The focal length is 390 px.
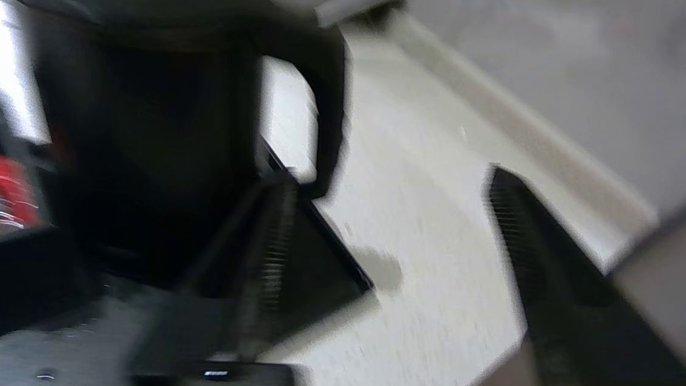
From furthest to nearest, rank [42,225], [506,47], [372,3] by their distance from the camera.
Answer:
[372,3] → [506,47] → [42,225]

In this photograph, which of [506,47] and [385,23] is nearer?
[506,47]

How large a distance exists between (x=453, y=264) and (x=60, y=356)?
306mm

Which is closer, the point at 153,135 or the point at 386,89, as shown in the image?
the point at 153,135

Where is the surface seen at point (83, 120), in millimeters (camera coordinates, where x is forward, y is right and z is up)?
(195, -127, 36)

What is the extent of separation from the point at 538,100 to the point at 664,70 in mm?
148

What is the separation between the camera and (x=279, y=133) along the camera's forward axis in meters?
0.446

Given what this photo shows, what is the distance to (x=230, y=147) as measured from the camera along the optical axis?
227mm

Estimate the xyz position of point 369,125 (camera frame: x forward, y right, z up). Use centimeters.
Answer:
(51.1, 3.5, 8.8)

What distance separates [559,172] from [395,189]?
0.815ft

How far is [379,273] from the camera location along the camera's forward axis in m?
0.345

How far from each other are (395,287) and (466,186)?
0.618 feet

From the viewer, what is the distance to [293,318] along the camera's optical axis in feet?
0.937

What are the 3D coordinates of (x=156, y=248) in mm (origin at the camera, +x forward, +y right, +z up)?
(259, -121, -36)

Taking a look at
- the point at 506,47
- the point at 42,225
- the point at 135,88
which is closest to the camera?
the point at 135,88

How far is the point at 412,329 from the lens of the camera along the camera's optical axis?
0.312m

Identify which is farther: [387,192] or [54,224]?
[387,192]

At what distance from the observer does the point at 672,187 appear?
1.382 feet

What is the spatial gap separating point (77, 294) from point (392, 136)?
36.9 cm

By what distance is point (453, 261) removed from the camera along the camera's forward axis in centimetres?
37.5

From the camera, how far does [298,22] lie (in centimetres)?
20.1

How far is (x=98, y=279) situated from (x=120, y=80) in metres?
0.149

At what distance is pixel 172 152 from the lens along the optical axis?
212 millimetres
